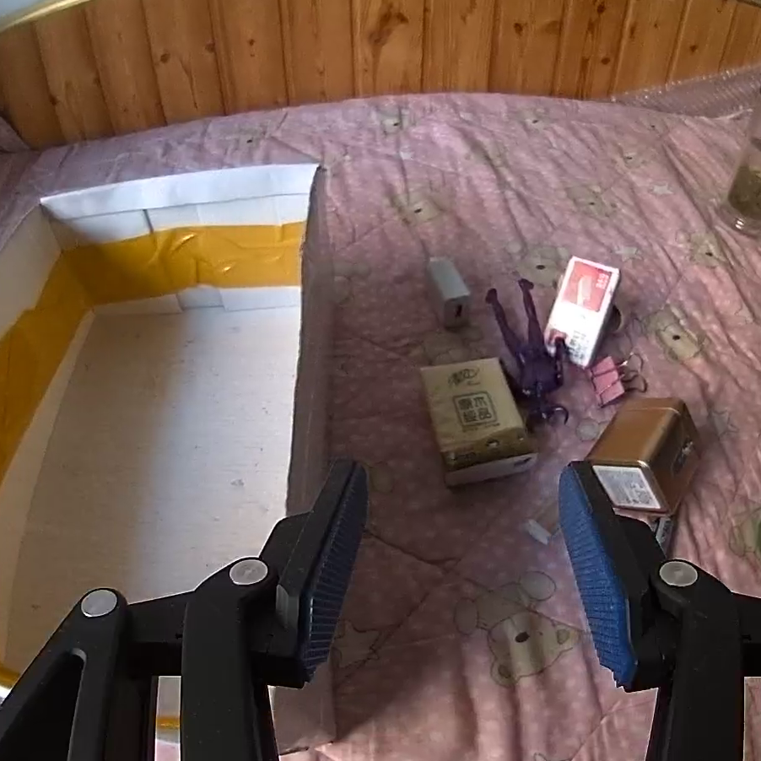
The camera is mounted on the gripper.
Rejecting the object shown higher in the frame, which of the tissue pack at (475, 421) or the grey charger at (447, 292) would be chosen? Answer: The tissue pack
Suppose a sheet of paper hides the photo's right half. Would most of the gold tin at (646, 450) be hidden? Answer: Yes
